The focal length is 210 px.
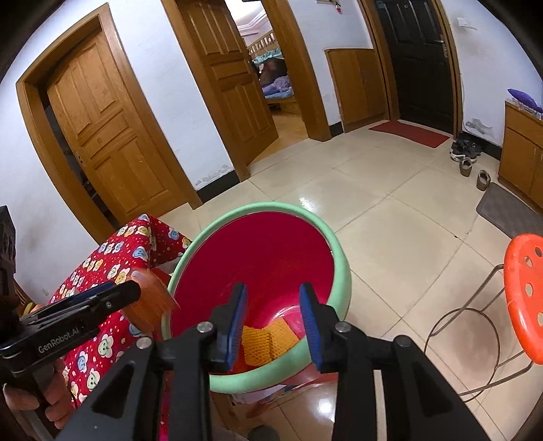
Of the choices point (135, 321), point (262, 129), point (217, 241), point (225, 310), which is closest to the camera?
point (225, 310)

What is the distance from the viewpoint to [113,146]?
1.225m

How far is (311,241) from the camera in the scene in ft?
0.896

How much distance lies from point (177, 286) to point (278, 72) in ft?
13.150

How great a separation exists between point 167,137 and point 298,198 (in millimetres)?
1008

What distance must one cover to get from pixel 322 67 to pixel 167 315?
2.027 m

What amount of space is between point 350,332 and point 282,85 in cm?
419.6

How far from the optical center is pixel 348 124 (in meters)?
1.785

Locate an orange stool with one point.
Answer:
(524,292)

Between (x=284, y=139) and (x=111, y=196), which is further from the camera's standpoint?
(x=284, y=139)

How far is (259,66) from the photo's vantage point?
10.733 ft

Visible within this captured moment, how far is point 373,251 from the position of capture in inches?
31.93

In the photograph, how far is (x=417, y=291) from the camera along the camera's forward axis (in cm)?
60.8

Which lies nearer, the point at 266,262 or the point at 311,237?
the point at 311,237

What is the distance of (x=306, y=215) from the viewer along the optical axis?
0.247 meters

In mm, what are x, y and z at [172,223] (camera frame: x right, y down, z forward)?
(-800, -103, 1548)

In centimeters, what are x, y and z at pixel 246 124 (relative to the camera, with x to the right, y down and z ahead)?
(-24.1, -106.4, 178.4)

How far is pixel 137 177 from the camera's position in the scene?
146.5 cm
